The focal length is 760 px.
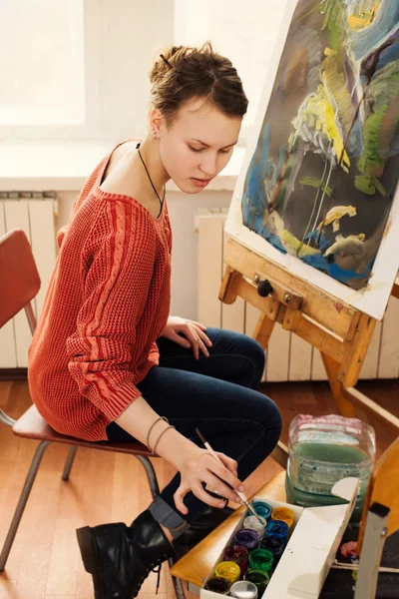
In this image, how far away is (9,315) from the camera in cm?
174

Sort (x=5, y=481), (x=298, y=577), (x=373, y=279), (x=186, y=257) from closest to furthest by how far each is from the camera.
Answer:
(x=298, y=577) → (x=373, y=279) → (x=5, y=481) → (x=186, y=257)

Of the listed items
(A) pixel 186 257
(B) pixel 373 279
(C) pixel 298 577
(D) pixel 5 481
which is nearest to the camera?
(C) pixel 298 577

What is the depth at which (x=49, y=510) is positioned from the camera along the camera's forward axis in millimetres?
2057

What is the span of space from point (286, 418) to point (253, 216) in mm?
845

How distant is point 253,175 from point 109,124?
2.98ft

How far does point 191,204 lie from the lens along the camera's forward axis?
2512 mm

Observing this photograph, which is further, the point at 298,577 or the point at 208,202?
the point at 208,202

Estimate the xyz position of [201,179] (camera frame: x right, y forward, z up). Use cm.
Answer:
(0, 140, 22)

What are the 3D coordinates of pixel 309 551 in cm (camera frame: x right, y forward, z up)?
(19, 133, -44)

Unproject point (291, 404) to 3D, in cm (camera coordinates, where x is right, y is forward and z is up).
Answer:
(32, 260, -36)

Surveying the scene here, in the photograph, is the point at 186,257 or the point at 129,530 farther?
the point at 186,257

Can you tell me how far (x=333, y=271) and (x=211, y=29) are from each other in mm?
1290

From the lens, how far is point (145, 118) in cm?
266

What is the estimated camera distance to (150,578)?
6.00 feet

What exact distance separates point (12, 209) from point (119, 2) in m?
0.76

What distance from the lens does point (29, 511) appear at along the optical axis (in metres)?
2.05

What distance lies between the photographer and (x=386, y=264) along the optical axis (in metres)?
1.57

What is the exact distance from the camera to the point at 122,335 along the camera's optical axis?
52.0 inches

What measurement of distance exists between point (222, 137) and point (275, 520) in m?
0.73

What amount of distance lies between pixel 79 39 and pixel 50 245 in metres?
0.73

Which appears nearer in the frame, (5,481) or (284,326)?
(284,326)

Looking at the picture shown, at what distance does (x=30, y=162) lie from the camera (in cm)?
253
